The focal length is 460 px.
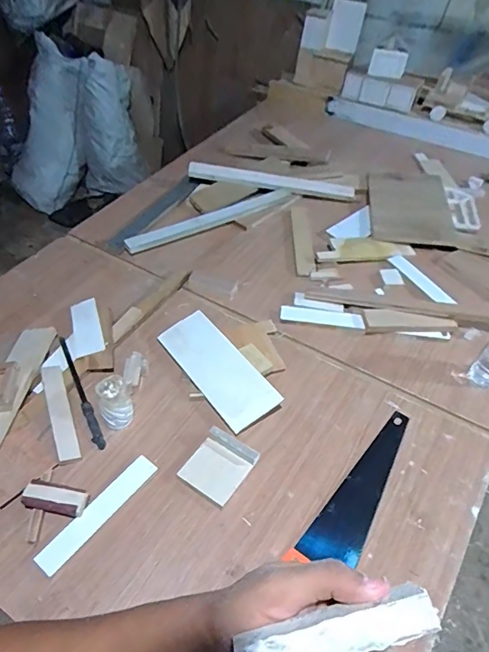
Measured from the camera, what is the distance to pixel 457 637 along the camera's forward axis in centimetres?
132.2

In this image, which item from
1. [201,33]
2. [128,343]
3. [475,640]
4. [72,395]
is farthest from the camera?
[201,33]

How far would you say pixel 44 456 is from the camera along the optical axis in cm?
80.6

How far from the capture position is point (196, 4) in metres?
2.519

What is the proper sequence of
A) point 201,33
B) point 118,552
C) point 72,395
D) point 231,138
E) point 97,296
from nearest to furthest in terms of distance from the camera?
point 118,552
point 72,395
point 97,296
point 231,138
point 201,33

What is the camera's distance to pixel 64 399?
0.922m

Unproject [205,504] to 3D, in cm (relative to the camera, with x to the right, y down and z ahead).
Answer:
(-7.3, 32.8, 78.1)

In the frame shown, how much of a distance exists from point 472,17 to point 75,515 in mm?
2501

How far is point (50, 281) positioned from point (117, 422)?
0.519 meters

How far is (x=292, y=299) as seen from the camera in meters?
1.190

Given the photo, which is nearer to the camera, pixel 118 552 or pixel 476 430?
pixel 118 552

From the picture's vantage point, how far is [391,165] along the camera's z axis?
67.43 inches

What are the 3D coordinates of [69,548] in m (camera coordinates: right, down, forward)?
(-0.297, 0.378, 0.693)

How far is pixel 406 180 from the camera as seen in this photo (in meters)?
1.646

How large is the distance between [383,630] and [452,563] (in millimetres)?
651

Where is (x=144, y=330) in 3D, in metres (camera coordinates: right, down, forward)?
(-0.242, 0.021, 1.071)

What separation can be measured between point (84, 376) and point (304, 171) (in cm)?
104.4

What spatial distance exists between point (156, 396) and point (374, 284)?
0.648m

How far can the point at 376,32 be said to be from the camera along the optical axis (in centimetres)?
238.1

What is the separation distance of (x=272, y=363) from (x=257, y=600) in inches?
31.11

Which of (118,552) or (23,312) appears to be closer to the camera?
(118,552)

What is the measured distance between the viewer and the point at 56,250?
1.288 metres
